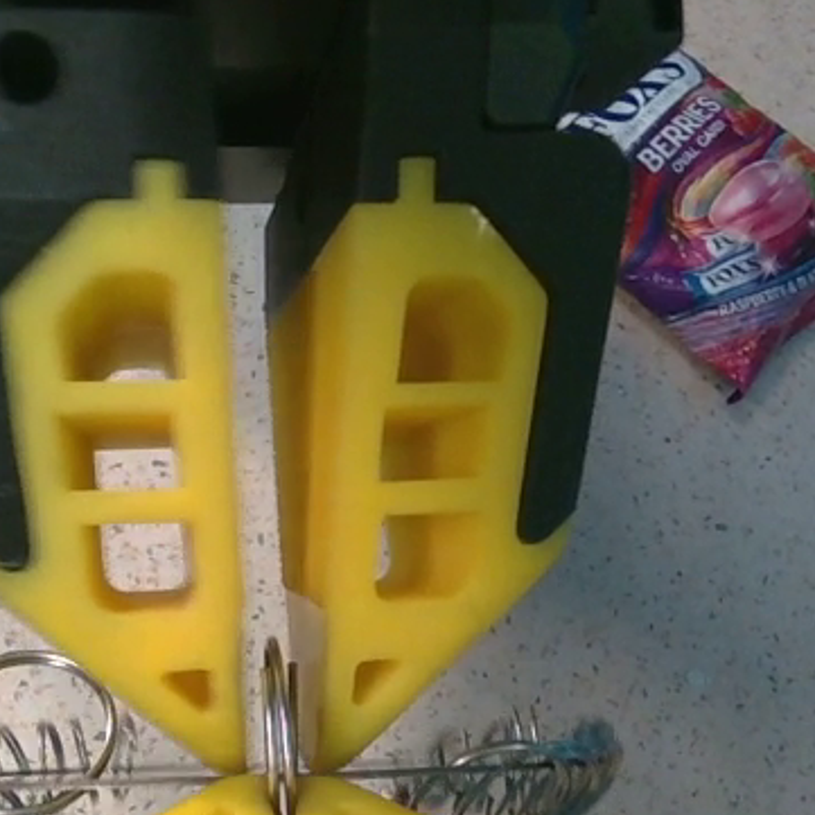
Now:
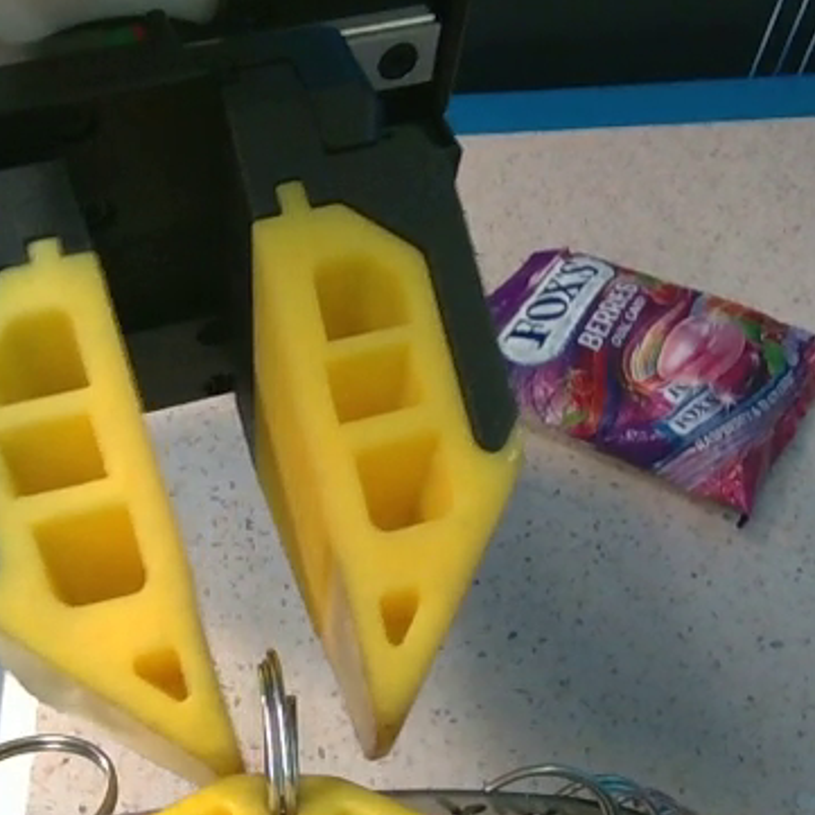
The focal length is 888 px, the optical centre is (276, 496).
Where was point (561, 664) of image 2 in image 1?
hidden
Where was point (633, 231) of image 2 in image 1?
[733, 27]
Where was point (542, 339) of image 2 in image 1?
hidden
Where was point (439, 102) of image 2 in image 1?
moved
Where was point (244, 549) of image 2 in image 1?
hidden
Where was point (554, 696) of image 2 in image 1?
hidden
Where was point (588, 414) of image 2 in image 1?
hidden
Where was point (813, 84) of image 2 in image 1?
out of view
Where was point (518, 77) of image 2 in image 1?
out of view
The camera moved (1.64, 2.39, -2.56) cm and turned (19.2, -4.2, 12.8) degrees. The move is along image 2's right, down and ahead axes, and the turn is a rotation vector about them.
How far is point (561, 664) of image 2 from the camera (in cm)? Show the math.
Match in image 1: hidden, so can't triangulate
Depth ≈ 34.9 cm
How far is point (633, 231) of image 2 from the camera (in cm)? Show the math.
Match in image 1: (733, 27)
Lens distortion: small
Without the rotation = (733, 27) rotated by (-19.2, 4.2, -12.8) degrees = (680, 265)
Parallax in x = 680 - 633 = 47 px
Pixels from centre = 680 - 276 = 404 px
Depth = (focal length · move right - pixels from centre · move ahead) / parallax = (888 · 1.64 - 404 · (-2.56)) / 47 = (1456.32 - (-1034.24)) / 47 = 2490.56 / 47 = 53.0 cm
